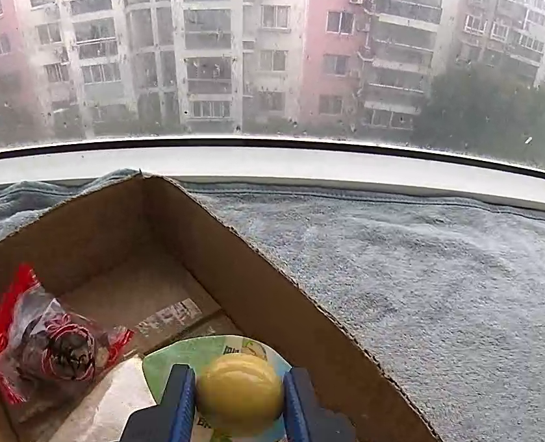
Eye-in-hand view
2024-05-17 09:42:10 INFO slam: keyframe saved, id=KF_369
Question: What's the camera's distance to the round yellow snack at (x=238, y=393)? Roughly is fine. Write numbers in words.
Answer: Four inches.

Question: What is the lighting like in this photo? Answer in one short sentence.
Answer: The scene is lit by soft, grey daylight coming through the window.

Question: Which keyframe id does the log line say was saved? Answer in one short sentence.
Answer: The saved keyframe id is KF_369.

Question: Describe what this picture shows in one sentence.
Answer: A gripper is at a round yellow item above an open cardboard box holding a red-ended packet, with a grey cloth beside it and apartment buildings outside the window.

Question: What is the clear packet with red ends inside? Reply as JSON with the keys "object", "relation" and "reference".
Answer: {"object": "clear packet with red ends", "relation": "in", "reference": "cardboard box"}

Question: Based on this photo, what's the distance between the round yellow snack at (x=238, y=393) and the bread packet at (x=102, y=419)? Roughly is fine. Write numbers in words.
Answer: Four inches.

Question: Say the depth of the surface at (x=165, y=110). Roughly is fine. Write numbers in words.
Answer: Thirteen inches.

